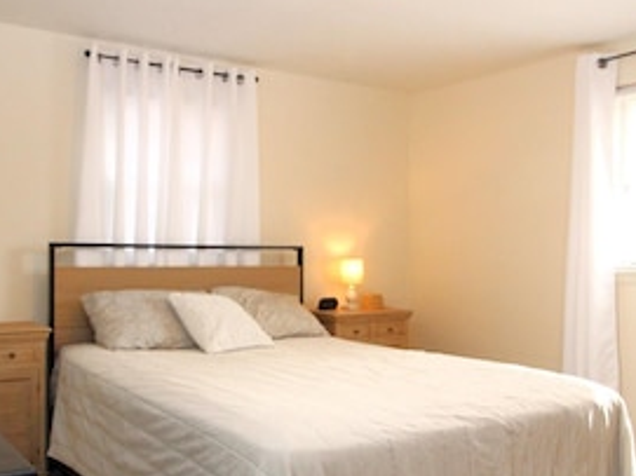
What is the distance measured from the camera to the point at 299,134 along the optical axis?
15.0 feet

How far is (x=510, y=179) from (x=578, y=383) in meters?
2.05

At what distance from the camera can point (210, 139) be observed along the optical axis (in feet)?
13.3

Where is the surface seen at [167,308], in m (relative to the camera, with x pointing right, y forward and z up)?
(-0.79, 3.45, -0.37)

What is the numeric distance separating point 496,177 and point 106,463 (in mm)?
3033

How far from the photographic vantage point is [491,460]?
2087 millimetres

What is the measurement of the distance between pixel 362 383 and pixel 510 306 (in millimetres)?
2122

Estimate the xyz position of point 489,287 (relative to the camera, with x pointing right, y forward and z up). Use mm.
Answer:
(1094, 4515, -337)

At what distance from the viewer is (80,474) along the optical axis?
287 cm

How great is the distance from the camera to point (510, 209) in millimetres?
4395

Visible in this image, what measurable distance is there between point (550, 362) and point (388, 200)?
1610 millimetres

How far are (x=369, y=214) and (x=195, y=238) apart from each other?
145cm

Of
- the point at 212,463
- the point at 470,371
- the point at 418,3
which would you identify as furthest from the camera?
the point at 418,3

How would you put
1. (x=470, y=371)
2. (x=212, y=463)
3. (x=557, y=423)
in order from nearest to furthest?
1. (x=212, y=463)
2. (x=557, y=423)
3. (x=470, y=371)

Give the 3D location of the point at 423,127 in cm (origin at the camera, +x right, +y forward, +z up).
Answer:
(74, 506, 78)

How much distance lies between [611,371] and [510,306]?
0.77m

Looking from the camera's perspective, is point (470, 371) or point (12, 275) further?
point (12, 275)

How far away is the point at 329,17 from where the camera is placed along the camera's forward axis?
3.47 meters

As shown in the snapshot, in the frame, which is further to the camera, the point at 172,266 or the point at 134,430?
the point at 172,266

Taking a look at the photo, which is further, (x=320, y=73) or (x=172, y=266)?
(x=320, y=73)

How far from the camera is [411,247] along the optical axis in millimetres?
5115

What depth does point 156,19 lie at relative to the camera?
3418mm

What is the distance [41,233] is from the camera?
11.6ft
